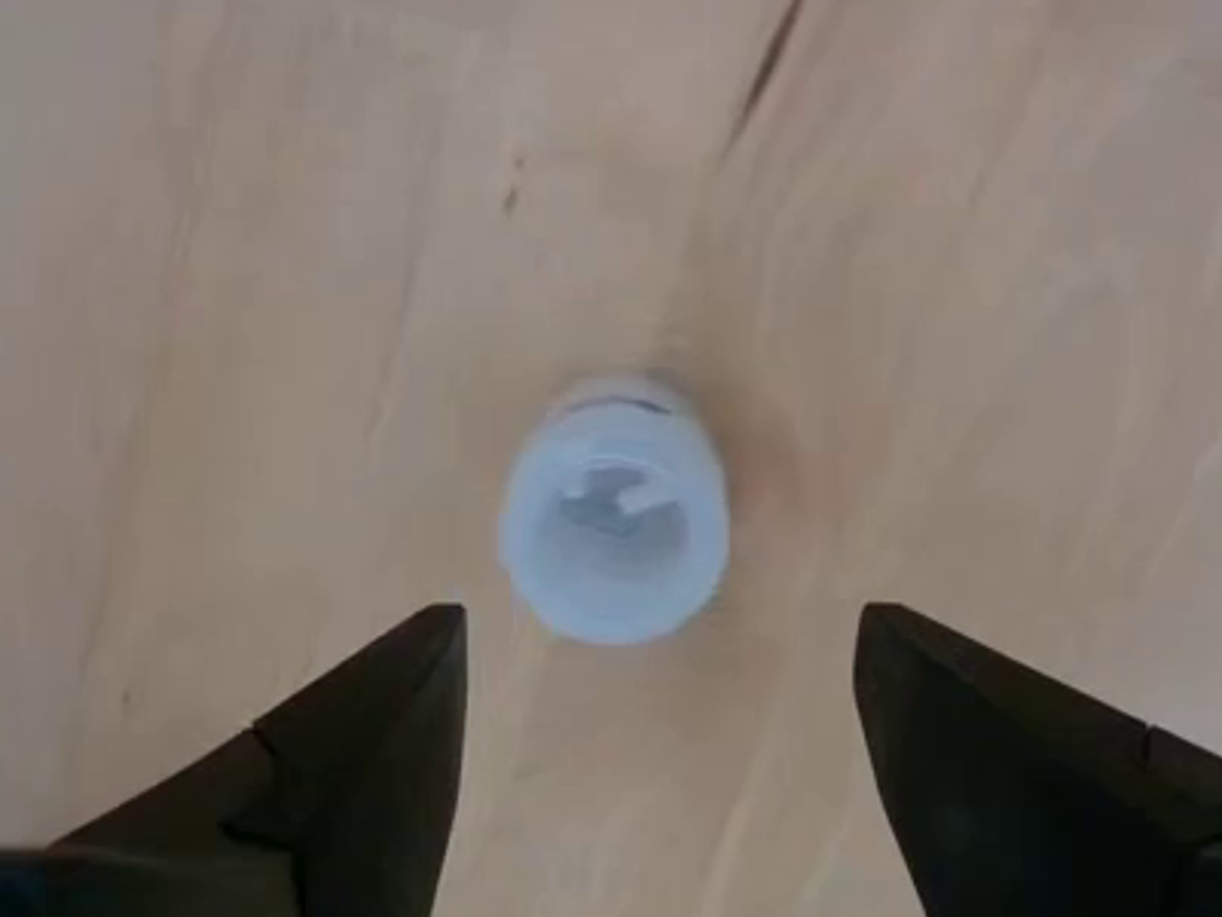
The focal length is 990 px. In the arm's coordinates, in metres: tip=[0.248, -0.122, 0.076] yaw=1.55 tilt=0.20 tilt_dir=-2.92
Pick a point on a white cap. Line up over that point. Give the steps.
White cap: pixel (615, 496)
Going straight down, the gripper lands at: (652, 599)
Error right in the image ≈ -0.005 m
Error up in the image ≈ 0.013 m
Image right, in the arm's axes = (cos(yaw), sin(yaw)) = (cos(1.55), sin(1.55)) = (0.021, 1.000)
Image up, in the arm's axes = (-sin(yaw), cos(yaw)) = (-1.000, 0.021)
Move = error right × image right + error up × image up = -0.005 × (0.021, 1.000) + 0.013 × (-1.000, 0.021) = (-0.013, -0.005) m
New position = tip + move = (0.248, -0.122) + (-0.013, -0.005) = (0.235, -0.127) m
Distance to move = √((-0.013)² + (-0.005)²) = 0.014 m
Lined up before the move (within 0.02 m)? 0.014 < 0.02, so yes
